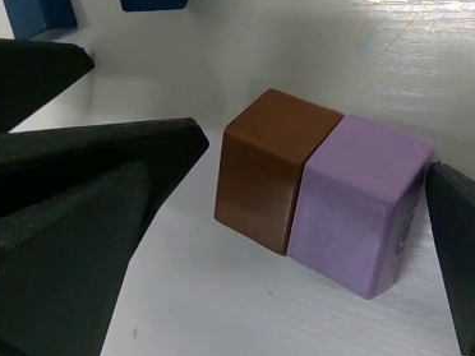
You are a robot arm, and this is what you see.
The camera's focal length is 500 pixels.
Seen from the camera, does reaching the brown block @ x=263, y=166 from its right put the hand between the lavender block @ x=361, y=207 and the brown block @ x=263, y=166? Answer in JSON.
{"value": "yes"}
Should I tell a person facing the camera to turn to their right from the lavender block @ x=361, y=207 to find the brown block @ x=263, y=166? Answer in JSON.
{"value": "yes"}
